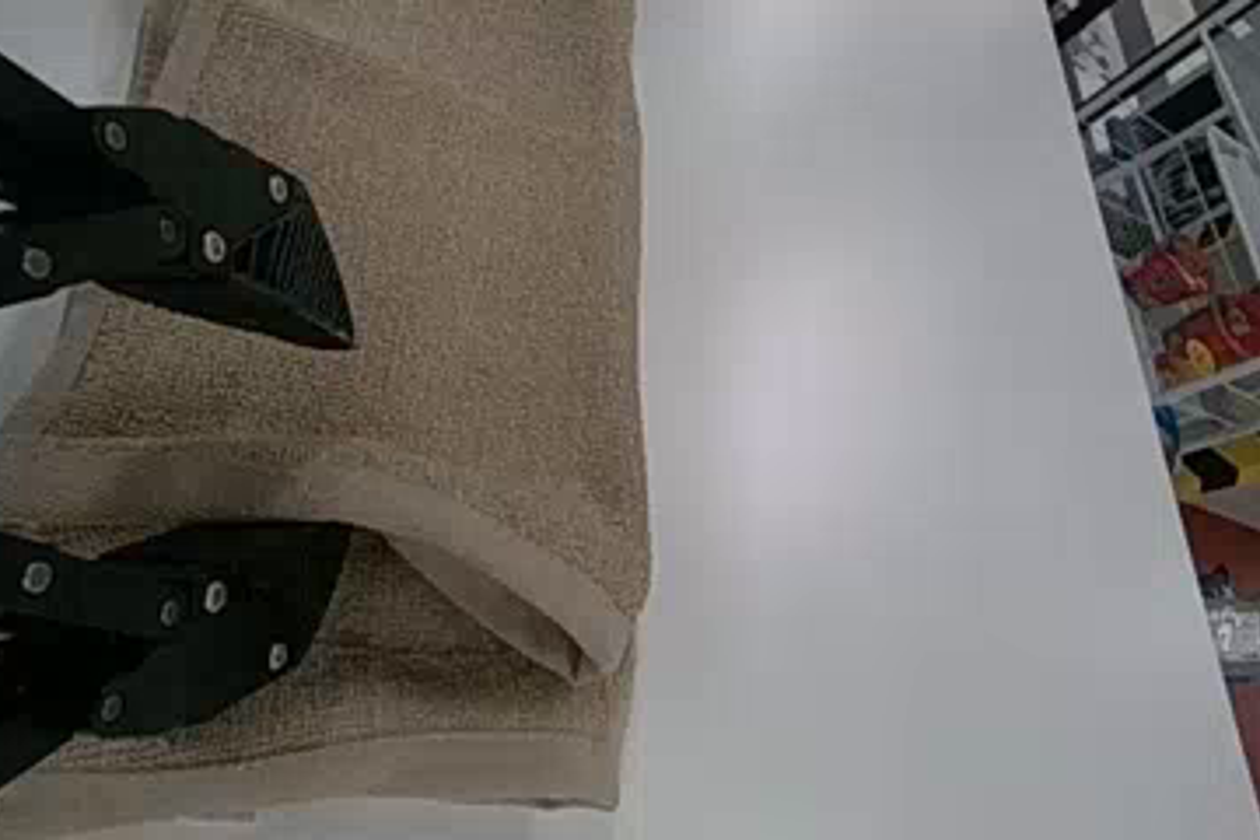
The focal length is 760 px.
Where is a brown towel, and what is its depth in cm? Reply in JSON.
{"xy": [442, 110], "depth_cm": 27.8}
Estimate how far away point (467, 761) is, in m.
0.190
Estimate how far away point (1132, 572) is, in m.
0.391
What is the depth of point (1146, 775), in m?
0.338
